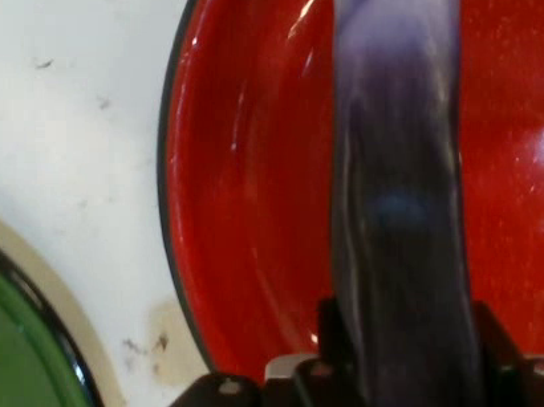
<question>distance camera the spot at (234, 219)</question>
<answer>25.7 cm.</answer>
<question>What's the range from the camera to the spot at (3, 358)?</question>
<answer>28.3 cm.</answer>
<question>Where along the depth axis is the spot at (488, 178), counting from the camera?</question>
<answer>25.1 cm.</answer>
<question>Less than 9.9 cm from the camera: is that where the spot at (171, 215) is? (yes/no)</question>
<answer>No.</answer>
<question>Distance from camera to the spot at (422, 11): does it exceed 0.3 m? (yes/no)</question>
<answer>No.</answer>
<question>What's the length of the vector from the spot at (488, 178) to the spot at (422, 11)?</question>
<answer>10.4 cm.</answer>
